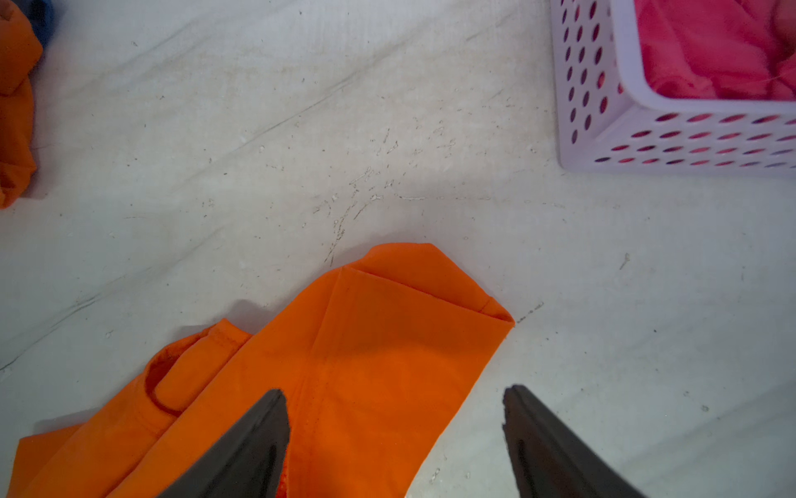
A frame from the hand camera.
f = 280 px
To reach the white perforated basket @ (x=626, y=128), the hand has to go right.
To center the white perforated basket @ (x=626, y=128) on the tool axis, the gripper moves 4.7 in right and 2.9 in up.
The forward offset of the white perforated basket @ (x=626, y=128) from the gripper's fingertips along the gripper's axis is 3.6 in.
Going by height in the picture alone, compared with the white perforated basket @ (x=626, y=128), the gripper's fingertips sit lower.
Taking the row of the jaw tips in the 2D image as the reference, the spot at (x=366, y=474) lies below it.
